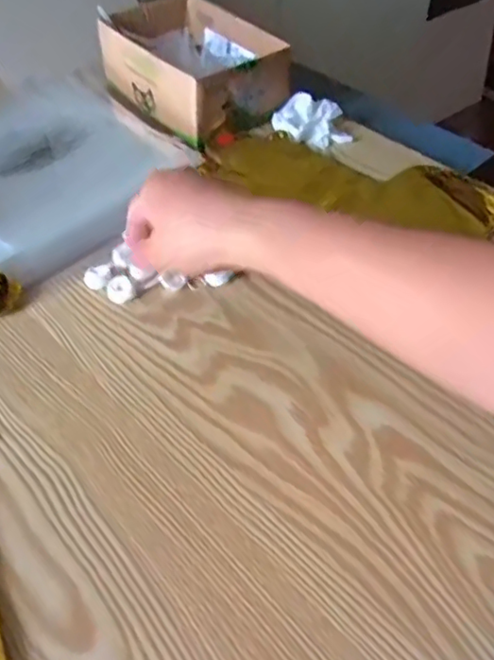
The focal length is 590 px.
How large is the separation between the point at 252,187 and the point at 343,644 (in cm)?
41.3

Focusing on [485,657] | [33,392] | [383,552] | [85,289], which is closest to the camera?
[485,657]

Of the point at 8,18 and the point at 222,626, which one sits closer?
the point at 222,626

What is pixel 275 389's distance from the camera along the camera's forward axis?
1.348 ft

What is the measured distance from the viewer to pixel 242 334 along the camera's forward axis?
0.45 meters

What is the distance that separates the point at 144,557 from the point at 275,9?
1134mm

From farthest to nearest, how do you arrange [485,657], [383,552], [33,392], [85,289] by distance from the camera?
[85,289], [33,392], [383,552], [485,657]

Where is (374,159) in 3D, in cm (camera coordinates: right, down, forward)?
(13.0, -17.3, 61.4)

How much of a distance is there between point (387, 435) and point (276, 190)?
288 millimetres

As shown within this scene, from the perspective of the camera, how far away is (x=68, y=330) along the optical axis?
0.45m

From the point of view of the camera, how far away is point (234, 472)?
1.205 ft

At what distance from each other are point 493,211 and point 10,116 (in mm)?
505

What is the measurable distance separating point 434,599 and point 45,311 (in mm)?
340

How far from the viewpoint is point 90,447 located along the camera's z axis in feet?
1.25

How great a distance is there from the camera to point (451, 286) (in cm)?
28.6

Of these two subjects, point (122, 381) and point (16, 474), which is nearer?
point (16, 474)

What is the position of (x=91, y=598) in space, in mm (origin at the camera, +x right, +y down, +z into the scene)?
(-86, 147, 317)

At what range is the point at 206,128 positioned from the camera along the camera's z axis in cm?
59.8

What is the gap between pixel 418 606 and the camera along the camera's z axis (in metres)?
0.31

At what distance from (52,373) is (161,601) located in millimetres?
185

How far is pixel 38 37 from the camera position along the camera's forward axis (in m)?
0.71

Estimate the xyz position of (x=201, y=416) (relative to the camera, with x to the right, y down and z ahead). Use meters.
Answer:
(-0.031, 0.058, 0.395)

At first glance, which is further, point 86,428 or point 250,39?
point 250,39
